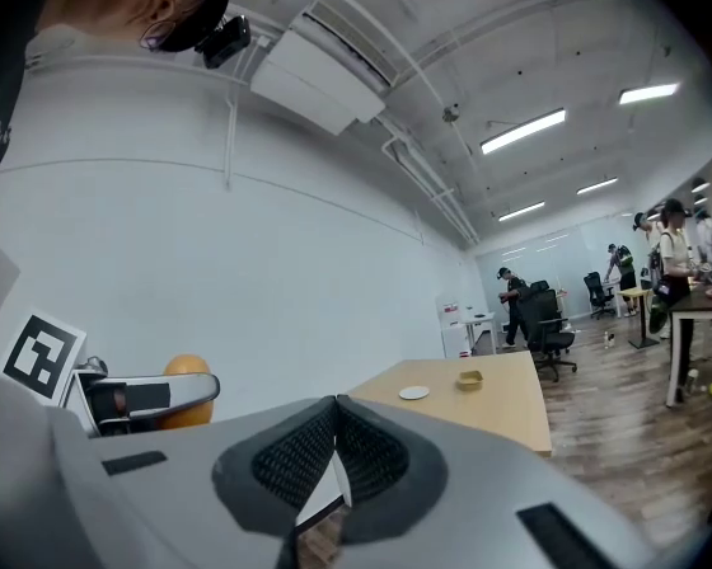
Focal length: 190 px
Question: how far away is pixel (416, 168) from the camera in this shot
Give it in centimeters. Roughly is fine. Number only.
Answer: 194

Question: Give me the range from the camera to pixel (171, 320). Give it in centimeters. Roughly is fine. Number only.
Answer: 51

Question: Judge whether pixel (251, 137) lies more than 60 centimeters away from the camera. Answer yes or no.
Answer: Yes

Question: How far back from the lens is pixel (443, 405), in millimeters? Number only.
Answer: 669

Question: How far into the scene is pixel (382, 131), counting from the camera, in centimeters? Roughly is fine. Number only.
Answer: 207

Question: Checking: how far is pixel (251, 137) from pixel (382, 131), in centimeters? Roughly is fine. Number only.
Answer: 175

